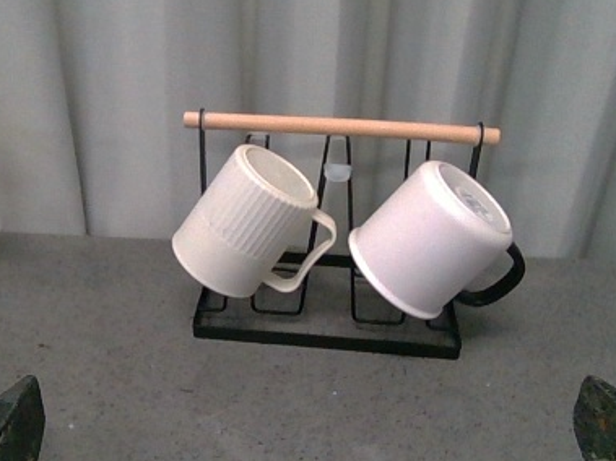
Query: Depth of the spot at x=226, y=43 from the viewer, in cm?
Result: Approximately 60.3 cm.
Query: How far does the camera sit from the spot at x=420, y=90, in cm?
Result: Approximately 64.5 cm.
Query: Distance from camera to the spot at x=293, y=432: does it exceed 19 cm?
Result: Yep.
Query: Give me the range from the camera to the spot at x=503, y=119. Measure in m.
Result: Approximately 0.678 m.
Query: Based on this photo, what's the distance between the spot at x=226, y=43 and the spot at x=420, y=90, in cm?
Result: Approximately 19.2 cm.
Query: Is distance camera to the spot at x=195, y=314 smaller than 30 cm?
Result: Nope.
